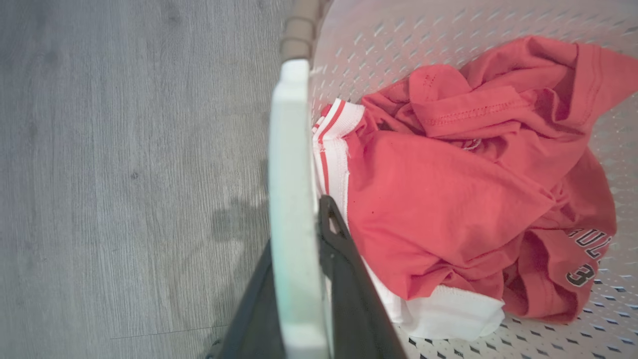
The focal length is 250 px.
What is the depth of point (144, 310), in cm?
34.2
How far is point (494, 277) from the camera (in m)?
0.18
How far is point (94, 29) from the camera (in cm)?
36.2
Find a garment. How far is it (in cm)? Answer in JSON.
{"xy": [449, 189], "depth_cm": 16.5}
